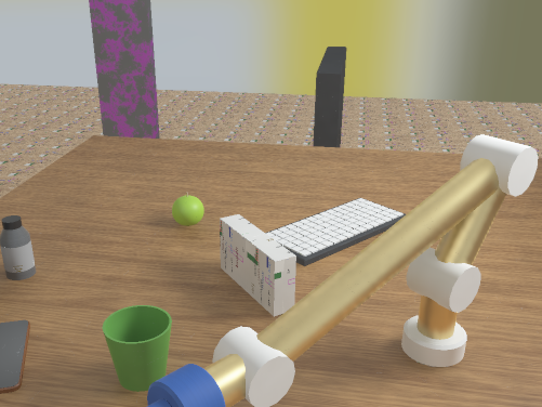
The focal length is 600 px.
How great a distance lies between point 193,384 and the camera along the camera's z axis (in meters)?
0.570

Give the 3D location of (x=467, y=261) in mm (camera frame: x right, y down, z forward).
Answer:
(248, 74, 764)

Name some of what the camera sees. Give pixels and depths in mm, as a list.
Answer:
- cup (142, 355): 706 mm
- keyboard (334, 230): 1151 mm
- bottle (16, 249): 966 mm

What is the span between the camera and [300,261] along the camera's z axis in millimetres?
1049

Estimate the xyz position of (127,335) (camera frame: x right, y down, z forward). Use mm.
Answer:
(-188, 172, 770)

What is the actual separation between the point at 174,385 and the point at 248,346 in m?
0.101

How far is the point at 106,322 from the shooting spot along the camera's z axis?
735 millimetres

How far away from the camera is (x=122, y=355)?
706 mm

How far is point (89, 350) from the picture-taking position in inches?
32.00

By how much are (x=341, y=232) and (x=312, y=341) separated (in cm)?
49.9

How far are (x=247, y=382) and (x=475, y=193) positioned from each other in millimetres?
358

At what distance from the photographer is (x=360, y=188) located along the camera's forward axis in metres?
1.401

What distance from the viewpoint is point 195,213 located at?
1169mm

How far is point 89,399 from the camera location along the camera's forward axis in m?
0.720

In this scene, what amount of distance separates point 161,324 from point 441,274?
0.361 m
